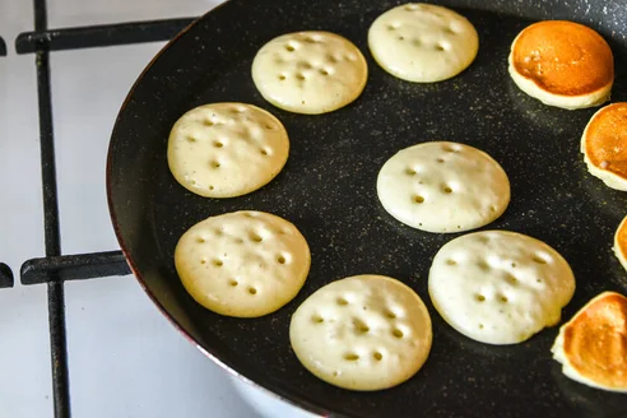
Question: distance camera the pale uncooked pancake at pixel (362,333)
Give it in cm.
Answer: 58 centimetres.

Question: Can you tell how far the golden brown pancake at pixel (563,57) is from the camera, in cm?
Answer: 66 centimetres.

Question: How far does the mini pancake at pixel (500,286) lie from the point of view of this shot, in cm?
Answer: 59 centimetres.

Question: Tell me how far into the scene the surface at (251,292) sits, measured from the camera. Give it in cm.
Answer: 59 centimetres.

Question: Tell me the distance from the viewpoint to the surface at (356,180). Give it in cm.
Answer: 64 centimetres.

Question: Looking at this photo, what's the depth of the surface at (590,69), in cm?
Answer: 66 centimetres.

